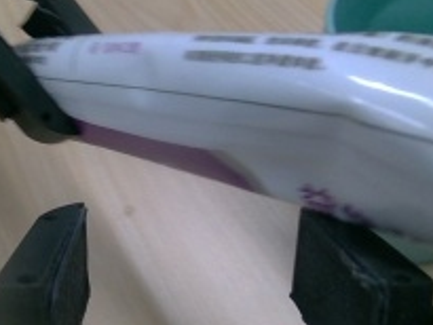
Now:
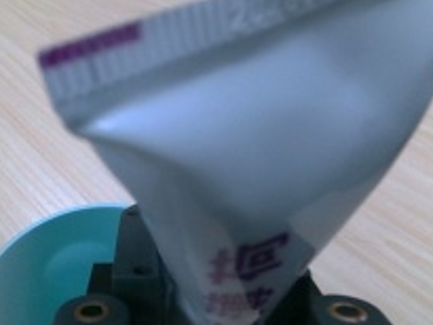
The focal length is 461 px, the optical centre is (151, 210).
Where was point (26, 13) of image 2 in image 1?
out of view
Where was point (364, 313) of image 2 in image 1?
on the gripper
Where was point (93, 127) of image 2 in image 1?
moved
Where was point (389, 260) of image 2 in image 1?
out of view
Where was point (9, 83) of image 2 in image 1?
out of view
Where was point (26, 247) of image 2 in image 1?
out of view
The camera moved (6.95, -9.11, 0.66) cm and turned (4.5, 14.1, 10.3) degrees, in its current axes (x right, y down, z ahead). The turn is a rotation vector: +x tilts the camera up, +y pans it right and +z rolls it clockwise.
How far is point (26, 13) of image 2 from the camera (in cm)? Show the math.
Same point in image 1: out of view, so can't triangulate
Depth ≈ 43.5 cm
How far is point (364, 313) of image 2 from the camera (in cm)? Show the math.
Same point in image 1: it moves with the camera, so can't triangulate
Depth ≈ 7.3 cm
